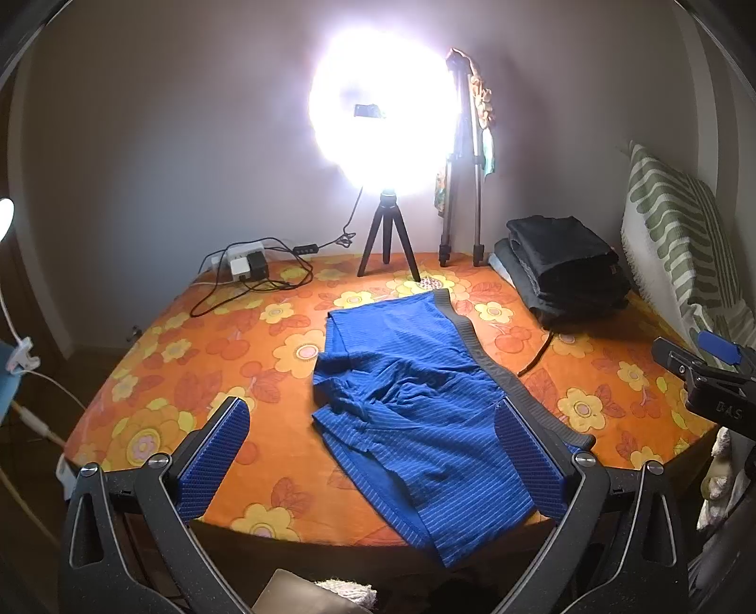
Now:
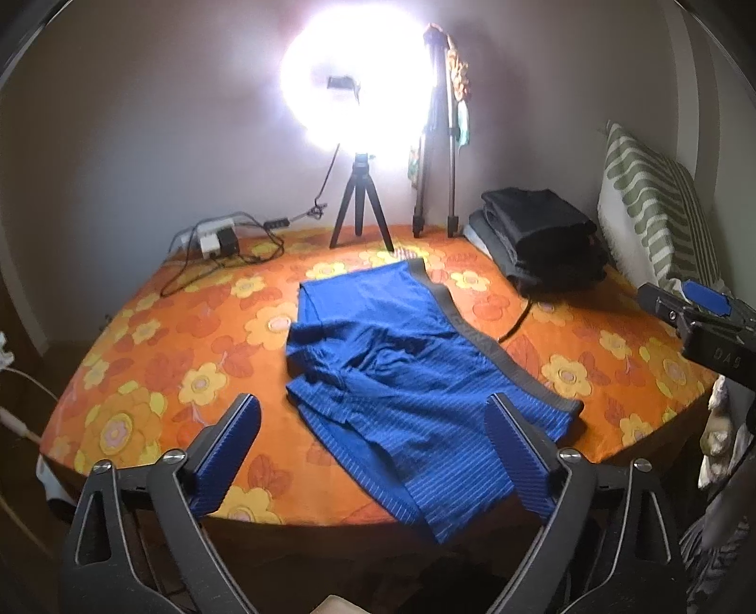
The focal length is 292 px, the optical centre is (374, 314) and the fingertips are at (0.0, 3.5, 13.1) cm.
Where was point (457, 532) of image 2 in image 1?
[463, 557]
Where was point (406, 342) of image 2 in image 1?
[428, 375]
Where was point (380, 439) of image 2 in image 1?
[398, 469]
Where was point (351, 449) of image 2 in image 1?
[371, 476]
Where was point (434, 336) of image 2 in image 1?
[455, 370]
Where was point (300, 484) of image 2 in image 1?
[320, 506]
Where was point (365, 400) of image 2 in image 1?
[387, 431]
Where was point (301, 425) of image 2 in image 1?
[324, 452]
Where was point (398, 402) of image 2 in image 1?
[417, 434]
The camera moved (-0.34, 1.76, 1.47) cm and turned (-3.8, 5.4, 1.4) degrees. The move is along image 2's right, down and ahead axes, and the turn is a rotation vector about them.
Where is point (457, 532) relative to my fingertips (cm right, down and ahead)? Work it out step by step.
Same point in image 1: (463, 557)
Lens distortion: too large to triangulate
Estimated depth ≈ 17.7 cm
Right of the camera ≈ 6.6 cm
Down from the camera ≈ 17.3 cm
Offset = (right, down, depth) − fingertips = (6.6, 17.3, 17.7) − (0.0, 3.5, 13.1) = (6.6, 13.8, 4.6) cm
If I closed now, would that point be between the fingertips? no
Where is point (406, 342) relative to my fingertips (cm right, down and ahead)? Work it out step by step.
Same point in image 1: (428, 375)
Lens distortion: too large to triangulate
Estimated depth ≈ 33.5 cm
Right of the camera = (x − centre x) × depth / focal length = (406 − 374) × 33.5 / 292 = 3.7 cm
Down from the camera = (y − centre y) × depth / focal length = (342 − 314) × 33.5 / 292 = 3.2 cm
Offset = (right, down, depth) − fingertips = (3.7, 3.2, 33.5) − (0.0, 3.5, 13.1) = (3.7, -0.3, 20.4) cm
If I closed now, would that point be between the fingertips? no
